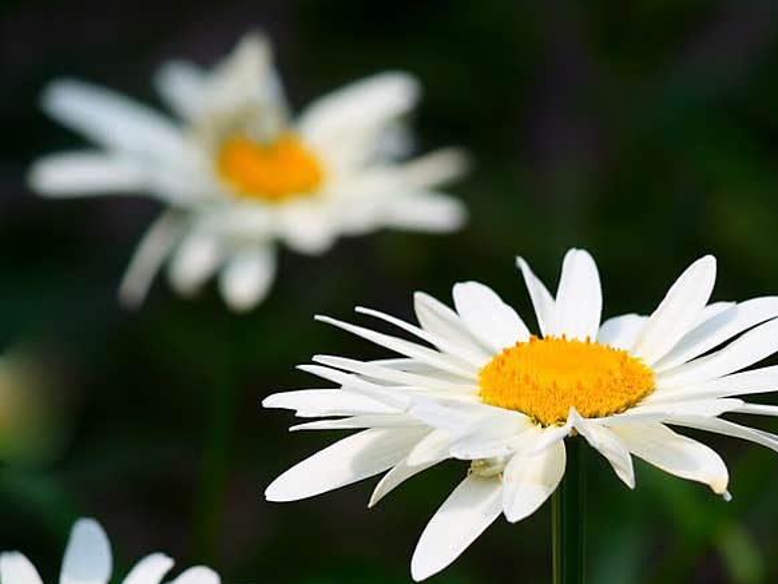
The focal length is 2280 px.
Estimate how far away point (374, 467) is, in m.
0.30
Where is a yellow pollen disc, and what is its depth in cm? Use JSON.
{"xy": [564, 380], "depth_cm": 29.4}
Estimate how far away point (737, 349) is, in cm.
31.1
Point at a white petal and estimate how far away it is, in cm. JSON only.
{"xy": [747, 348], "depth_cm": 30.9}
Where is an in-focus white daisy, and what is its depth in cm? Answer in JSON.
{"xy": [548, 394], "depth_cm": 29.3}
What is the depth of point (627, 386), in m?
0.30
